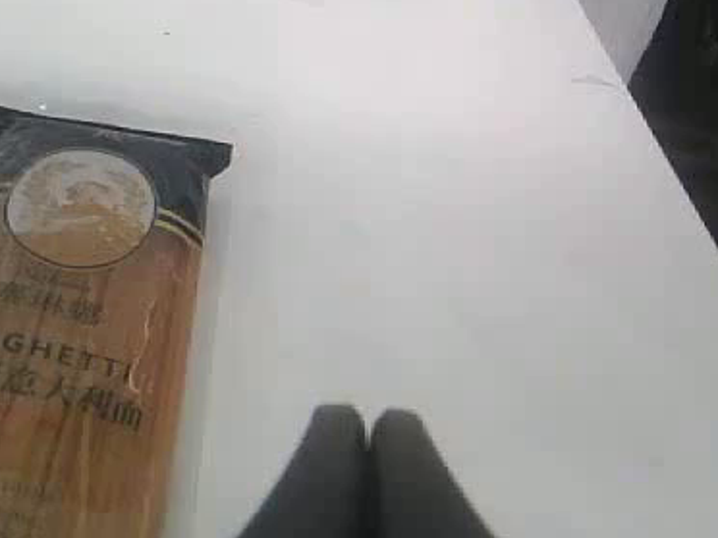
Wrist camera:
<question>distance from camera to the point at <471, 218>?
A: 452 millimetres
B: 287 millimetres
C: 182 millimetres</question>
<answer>A: 452 millimetres</answer>
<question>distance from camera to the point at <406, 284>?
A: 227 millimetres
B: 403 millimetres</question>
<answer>B: 403 millimetres</answer>
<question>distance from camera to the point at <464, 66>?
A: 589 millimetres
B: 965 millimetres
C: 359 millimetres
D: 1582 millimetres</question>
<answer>A: 589 millimetres</answer>
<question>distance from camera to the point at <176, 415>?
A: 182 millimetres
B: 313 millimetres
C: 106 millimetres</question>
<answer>B: 313 millimetres</answer>
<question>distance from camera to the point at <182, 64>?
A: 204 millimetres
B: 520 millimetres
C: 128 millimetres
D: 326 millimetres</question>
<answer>B: 520 millimetres</answer>
